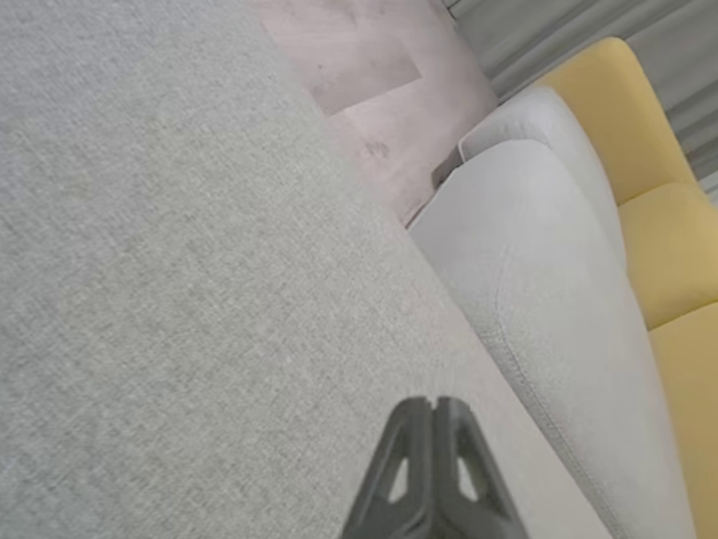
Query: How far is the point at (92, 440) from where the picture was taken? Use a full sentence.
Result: The distance from the camera to the point at (92, 440) is 15.3 centimetres.
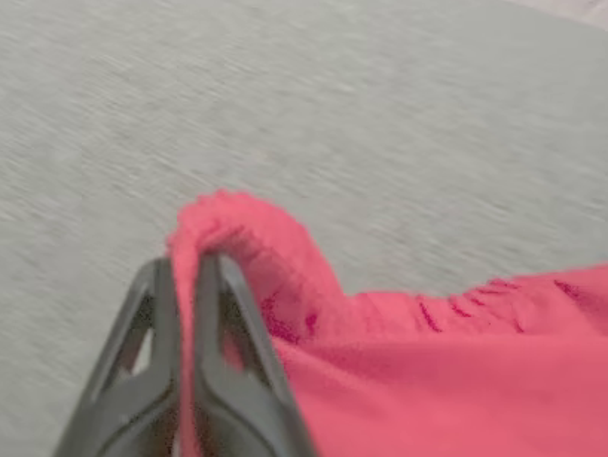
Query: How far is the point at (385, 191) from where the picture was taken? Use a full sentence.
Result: The distance from the camera to the point at (385, 191) is 21.3 centimetres.
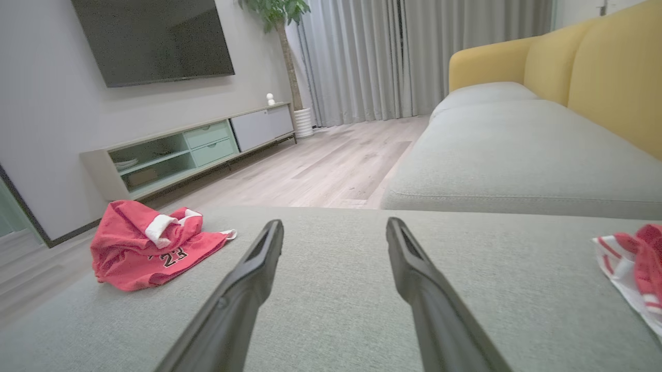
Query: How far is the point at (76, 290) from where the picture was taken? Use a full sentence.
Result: The distance from the camera to the point at (76, 290) is 38.3 centimetres.
